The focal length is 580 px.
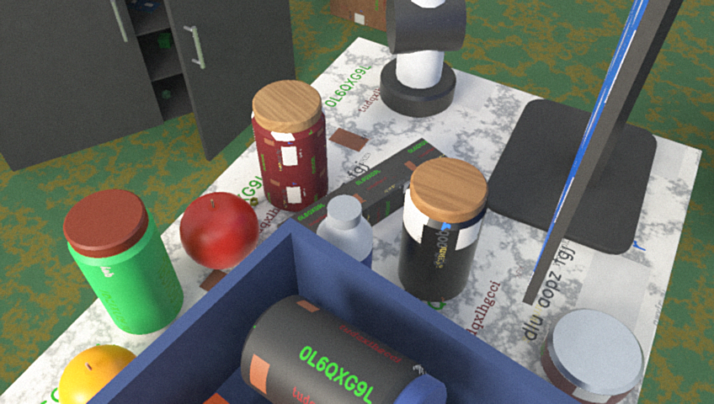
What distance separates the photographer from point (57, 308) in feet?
4.524

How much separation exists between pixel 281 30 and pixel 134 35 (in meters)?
0.421

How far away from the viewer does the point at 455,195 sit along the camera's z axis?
0.496 metres

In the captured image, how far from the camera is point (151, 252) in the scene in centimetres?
49.6

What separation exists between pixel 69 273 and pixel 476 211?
126.1 cm

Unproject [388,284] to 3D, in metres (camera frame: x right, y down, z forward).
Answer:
(0.025, 0.065, 0.464)

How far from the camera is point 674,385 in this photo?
4.154 ft

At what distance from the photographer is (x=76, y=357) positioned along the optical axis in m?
0.490

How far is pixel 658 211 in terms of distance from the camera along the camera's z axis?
26.47 inches

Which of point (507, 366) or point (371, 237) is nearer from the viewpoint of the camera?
point (507, 366)

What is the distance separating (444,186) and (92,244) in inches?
11.51

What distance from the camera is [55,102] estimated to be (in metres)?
1.584

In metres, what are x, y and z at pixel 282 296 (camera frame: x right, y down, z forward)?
(-0.070, 0.089, 0.544)

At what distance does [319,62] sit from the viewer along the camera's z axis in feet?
6.624

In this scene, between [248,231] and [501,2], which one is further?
[501,2]

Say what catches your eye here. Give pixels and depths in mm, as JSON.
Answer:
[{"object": "jar", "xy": [441, 228], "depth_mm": 497}, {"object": "can", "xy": [592, 357], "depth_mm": 516}, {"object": "monitor", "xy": [556, 143], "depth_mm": 731}]

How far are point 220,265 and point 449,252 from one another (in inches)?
9.00

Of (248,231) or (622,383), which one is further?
(248,231)
